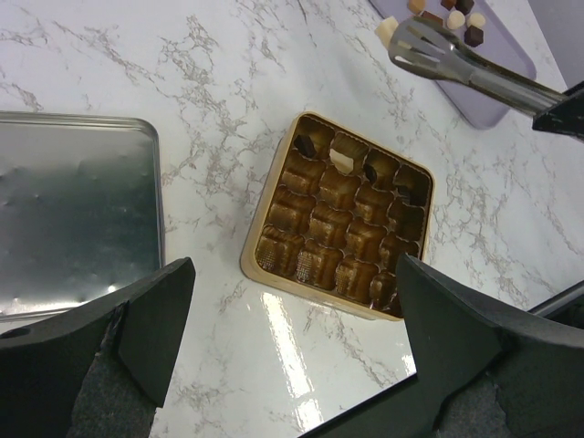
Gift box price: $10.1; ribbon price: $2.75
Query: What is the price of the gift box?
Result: The gift box costs $10.1.
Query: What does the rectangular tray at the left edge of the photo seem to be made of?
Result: Shiny metal
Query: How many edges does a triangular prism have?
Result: Nine edges
Query: How much more distant from the viewpoint is the gold tray at (321, 224) than the spot at (78, 214)? Measure in centimetres.
Result: 6 cm
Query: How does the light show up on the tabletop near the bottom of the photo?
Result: It makes a bright, glaring streak of reflection on the glossy surface.
Query: Please tell me the depth of point (493, 148) as seen from the camera. Measure in centimetres.
Result: 55 cm
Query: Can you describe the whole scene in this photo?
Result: A brown and gold tray with a grid of compartments, mostly empty, sits on a white marble-patterned surface between two dark gripper fingers. A silver metal tray lies to the left, and a purple tray holding small brown and cream pieces is at the top right. Metal tongs reach in from the right, holding a cream-coloured piece.
